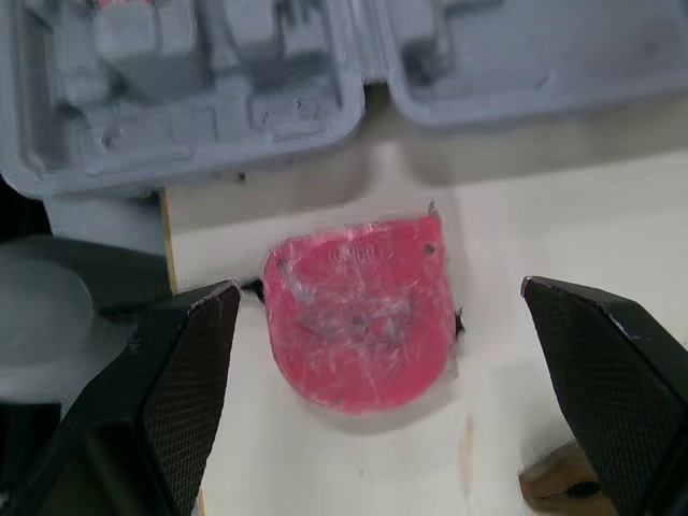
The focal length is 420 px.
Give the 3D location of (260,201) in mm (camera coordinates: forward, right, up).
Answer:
(148, -30, 20)

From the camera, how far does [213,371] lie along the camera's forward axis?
82 millimetres

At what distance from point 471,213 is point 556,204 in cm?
2.9

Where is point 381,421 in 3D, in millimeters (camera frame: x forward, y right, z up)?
(138, 12, -54)

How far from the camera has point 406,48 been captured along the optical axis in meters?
0.140

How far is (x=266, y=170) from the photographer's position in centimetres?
14.8

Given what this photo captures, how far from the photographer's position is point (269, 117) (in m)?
0.142

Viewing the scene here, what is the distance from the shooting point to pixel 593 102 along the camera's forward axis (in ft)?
0.437

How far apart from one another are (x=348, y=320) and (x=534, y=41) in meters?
0.119

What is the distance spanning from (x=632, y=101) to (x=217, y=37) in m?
0.141

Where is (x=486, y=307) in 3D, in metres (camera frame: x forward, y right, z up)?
(0.141, 0.048, -0.017)

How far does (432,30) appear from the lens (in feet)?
0.459

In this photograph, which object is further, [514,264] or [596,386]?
[514,264]

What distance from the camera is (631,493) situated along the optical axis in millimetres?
66

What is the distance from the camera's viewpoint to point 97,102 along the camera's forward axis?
15.0 cm

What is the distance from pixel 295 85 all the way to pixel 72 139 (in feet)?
0.266

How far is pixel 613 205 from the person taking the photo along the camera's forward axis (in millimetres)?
142

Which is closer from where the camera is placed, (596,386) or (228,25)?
(596,386)

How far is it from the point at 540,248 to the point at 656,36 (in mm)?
86

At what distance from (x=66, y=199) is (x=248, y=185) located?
0.193ft
